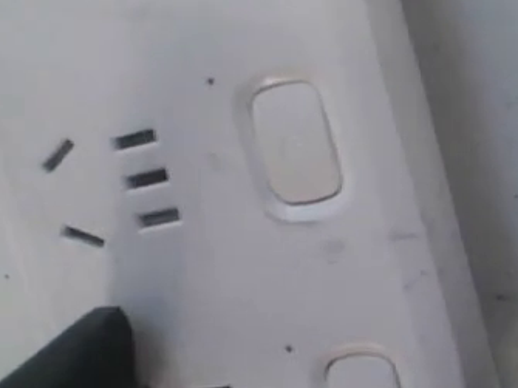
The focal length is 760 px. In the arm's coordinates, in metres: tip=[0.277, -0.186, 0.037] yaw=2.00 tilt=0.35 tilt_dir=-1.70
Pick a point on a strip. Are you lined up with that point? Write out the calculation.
Strip: at (209, 271)
Going straight down, the gripper lands at: (354, 361)
Gap right in the image ≈ -0.021 m
Gap up in the image ≈ 0.015 m
Image right, in the arm's axes = (cos(yaw), sin(yaw)) = (cos(2.00), sin(2.00)) = (-0.416, 0.909)
Image up, in the arm's axes = (-sin(yaw), cos(yaw)) = (-0.909, -0.416)
Move = gap right × image right + gap up × image up = -0.021 × (-0.416, 0.909) + 0.015 × (-0.909, -0.416) = (-0.005, -0.025) m
New position = tip + move = (0.277, -0.186) + (-0.005, -0.025) = (0.272, -0.211) m
Length of the move = √((-0.005)² + (-0.025)²) = 0.025 m
Lined up (within 0.02 m)? 0.025 ≥ 0.02, so no
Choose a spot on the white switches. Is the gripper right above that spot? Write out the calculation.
White switches: at (296, 142)
Going straight down, the gripper lands at: (354, 361)
Gap right in the image ≈ -0.007 m
Gap up in the image ≈ 0.035 m
Image right, in the arm's axes = (cos(yaw), sin(yaw)) = (cos(2.00), sin(2.00)) = (-0.416, 0.909)
Image up, in the arm's axes = (-sin(yaw), cos(yaw)) = (-0.909, -0.416)
Move = gap right × image right + gap up × image up = -0.007 × (-0.416, 0.909) + 0.035 × (-0.909, -0.416) = (-0.029, -0.021) m
New position = tip + move = (0.277, -0.186) + (-0.029, -0.021) = (0.248, -0.207) m
Length of the move = √((-0.029)² + (-0.021)²) = 0.036 m
Lined up (within 0.02 m)? 0.036 ≥ 0.02, so no
